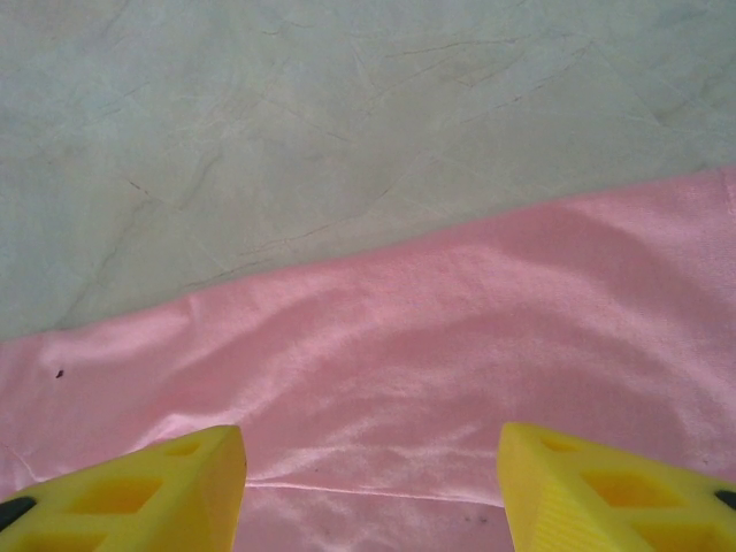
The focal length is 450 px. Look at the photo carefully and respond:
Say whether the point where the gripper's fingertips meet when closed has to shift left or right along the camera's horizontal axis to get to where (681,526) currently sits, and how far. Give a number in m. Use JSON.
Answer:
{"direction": "right", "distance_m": 0.039}

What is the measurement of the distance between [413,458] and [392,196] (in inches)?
4.44

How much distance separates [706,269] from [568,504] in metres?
0.125

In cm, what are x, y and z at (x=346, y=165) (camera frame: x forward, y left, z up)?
(20.7, 0.7, 5.2)

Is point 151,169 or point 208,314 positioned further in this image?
point 151,169

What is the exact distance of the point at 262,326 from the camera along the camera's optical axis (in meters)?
0.227

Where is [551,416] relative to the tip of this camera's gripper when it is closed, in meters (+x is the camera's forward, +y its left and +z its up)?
(0.075, -0.069, -0.017)

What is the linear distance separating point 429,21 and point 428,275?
0.108 meters

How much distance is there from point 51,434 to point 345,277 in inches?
9.85

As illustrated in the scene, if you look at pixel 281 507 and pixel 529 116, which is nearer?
pixel 529 116

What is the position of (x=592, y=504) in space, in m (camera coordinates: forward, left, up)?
(0.060, -0.031, -0.031)

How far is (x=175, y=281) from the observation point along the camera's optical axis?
0.836ft

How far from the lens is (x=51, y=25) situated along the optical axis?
0.311 m

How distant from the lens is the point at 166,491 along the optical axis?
6.5cm

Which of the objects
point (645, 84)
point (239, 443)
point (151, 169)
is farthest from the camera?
point (151, 169)

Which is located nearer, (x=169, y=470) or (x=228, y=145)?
(x=169, y=470)

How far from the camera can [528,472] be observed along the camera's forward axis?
7.7cm

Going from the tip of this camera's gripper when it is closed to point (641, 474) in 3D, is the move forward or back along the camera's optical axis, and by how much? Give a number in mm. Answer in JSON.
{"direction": "back", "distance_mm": 24}

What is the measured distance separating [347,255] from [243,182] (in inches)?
2.88

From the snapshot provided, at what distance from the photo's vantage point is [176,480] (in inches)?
2.69

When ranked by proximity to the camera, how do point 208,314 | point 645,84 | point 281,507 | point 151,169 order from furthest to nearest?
point 151,169 → point 208,314 → point 281,507 → point 645,84

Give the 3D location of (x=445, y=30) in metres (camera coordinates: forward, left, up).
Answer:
(0.187, -0.035, 0.103)

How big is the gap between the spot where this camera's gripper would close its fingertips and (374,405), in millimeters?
109

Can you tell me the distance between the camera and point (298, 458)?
216 mm

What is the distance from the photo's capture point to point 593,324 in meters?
0.162

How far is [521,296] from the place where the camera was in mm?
173

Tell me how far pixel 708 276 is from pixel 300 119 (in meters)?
0.178
